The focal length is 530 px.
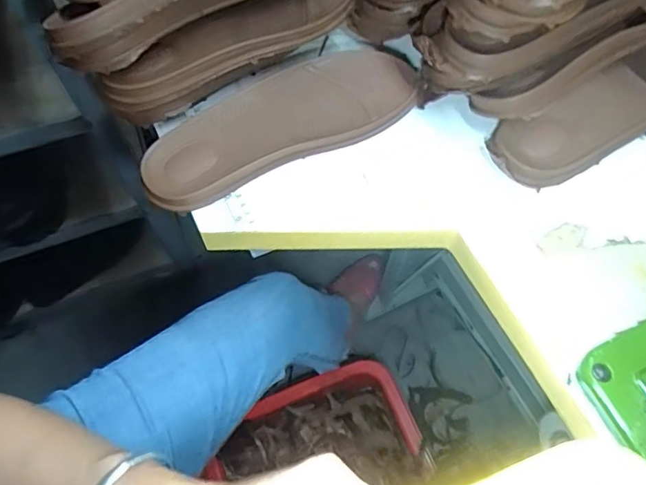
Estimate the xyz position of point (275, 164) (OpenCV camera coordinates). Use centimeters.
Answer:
(-4.5, -7.3, 48.5)

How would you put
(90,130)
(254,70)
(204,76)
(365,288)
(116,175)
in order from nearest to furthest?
(204,76) → (254,70) → (90,130) → (116,175) → (365,288)

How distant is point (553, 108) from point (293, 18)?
259 mm

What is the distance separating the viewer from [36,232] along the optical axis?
0.855 meters

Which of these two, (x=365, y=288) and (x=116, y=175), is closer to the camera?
(x=116, y=175)

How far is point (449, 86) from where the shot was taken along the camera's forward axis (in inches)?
20.06

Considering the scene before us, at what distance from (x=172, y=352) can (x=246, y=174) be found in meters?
0.231

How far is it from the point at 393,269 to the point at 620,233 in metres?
0.642

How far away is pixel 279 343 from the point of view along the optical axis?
638mm

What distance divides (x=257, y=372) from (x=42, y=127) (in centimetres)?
42.1

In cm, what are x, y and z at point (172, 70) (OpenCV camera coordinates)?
(-13.7, -15.6, 47.2)

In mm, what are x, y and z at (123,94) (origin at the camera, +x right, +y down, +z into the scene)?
(-179, -131, 461)

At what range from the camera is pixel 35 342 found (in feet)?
4.134

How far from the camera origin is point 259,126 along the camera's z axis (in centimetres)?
50.6

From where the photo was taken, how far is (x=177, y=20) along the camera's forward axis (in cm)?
45.7

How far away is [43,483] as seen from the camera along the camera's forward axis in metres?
0.306

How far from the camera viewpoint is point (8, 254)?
877mm

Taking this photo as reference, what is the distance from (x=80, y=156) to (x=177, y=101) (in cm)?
31.2

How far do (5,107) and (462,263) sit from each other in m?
0.607

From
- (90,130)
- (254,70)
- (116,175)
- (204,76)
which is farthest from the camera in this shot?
(116,175)

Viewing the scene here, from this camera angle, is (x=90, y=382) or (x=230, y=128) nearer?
(x=230, y=128)

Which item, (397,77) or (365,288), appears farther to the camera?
(365,288)

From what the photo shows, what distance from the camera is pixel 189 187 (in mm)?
460
